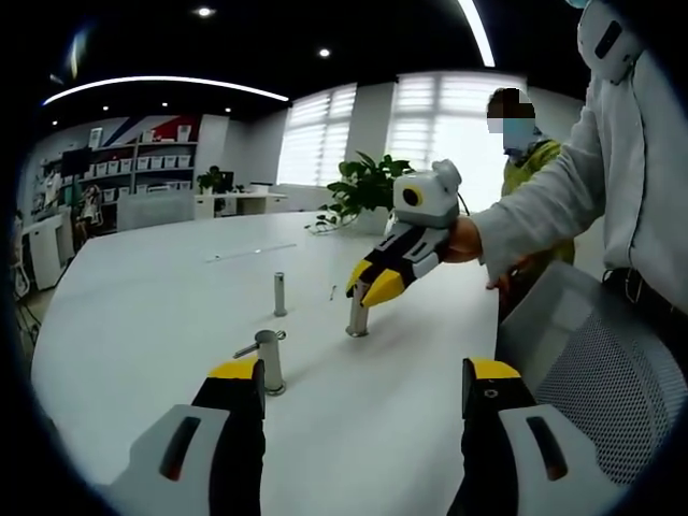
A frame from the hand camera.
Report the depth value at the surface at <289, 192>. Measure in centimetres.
roughly 373.1 cm

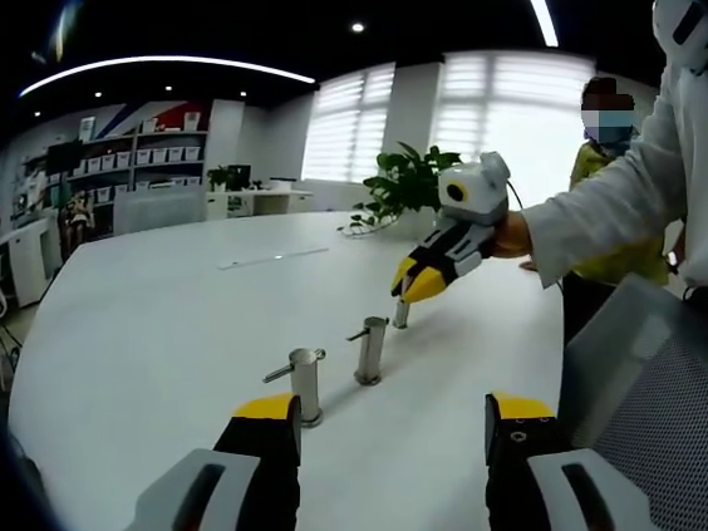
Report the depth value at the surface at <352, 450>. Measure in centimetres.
roughly 15.8 cm

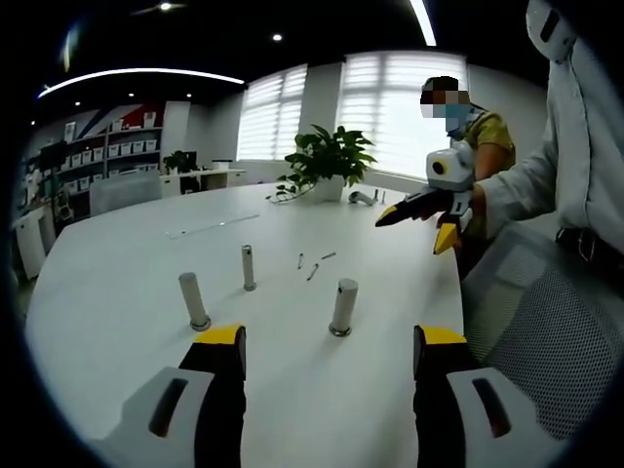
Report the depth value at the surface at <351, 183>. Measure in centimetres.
roughly 101.2 cm

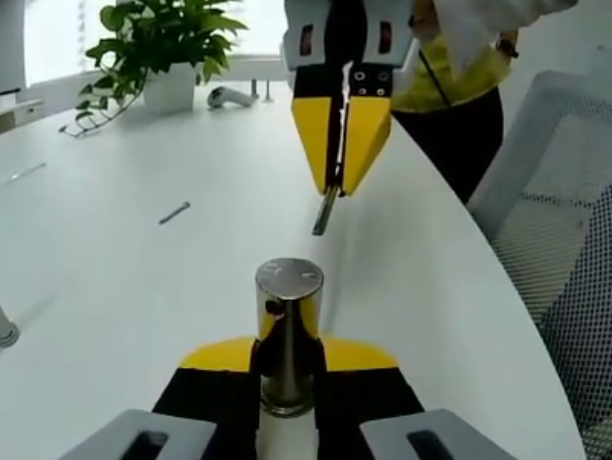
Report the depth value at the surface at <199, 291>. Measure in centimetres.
roughly 17.5 cm

